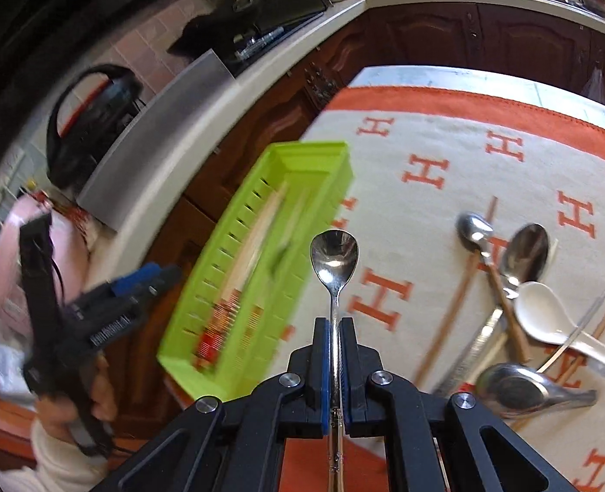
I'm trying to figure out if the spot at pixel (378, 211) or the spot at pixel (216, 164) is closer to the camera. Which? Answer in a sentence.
Of the spot at pixel (216, 164) and the spot at pixel (378, 211), the one nearer the lens is the spot at pixel (378, 211).
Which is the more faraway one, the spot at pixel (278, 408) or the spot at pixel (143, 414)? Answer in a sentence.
Of the spot at pixel (278, 408) and the spot at pixel (143, 414), the more distant from the viewpoint is the spot at pixel (143, 414).
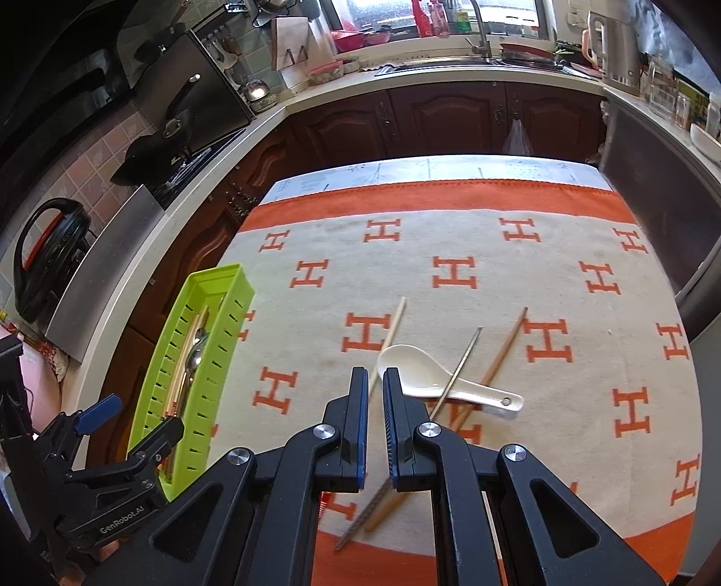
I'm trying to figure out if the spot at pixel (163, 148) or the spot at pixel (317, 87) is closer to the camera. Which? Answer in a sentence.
Of the spot at pixel (317, 87) and the spot at pixel (163, 148), the one nearer the lens is the spot at pixel (163, 148).
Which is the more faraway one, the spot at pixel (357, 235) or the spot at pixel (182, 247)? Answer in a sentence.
Of the spot at pixel (357, 235) and the spot at pixel (182, 247), the more distant from the viewpoint is the spot at pixel (182, 247).
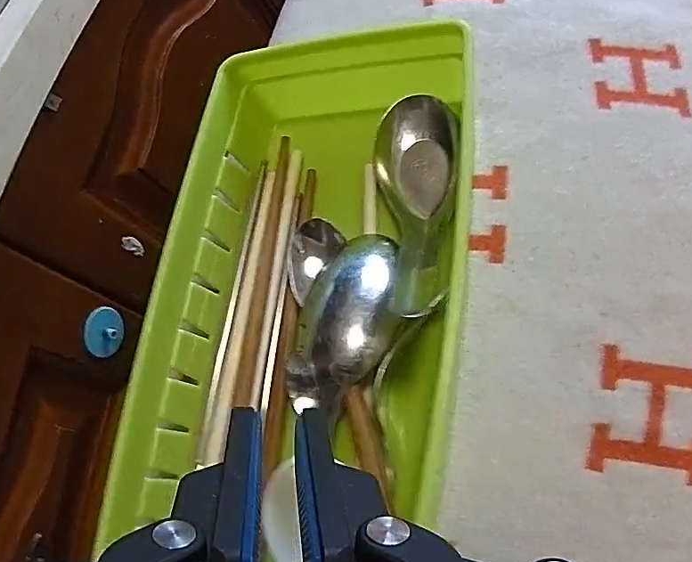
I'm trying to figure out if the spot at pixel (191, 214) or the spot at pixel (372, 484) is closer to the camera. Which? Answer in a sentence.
Of the spot at pixel (372, 484) and the spot at pixel (191, 214), the one nearer the lens is the spot at pixel (372, 484).
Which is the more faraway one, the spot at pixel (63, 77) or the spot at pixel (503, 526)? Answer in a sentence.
Of the spot at pixel (63, 77) and the spot at pixel (503, 526), the more distant from the viewpoint is the spot at pixel (63, 77).
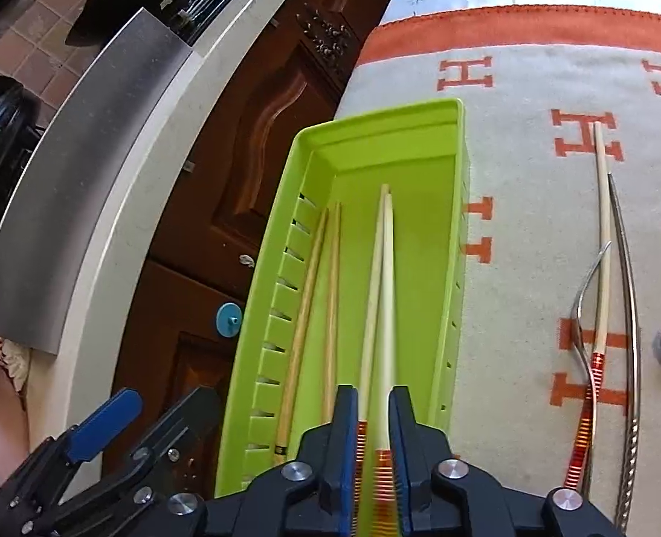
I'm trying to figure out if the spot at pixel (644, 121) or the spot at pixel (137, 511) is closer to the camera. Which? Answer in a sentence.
Of the spot at pixel (137, 511) and the spot at pixel (644, 121), the one nearer the lens is the spot at pixel (137, 511).
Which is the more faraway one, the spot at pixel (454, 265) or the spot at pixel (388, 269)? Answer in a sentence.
Of the spot at pixel (454, 265) and the spot at pixel (388, 269), the more distant from the viewpoint is the spot at pixel (388, 269).
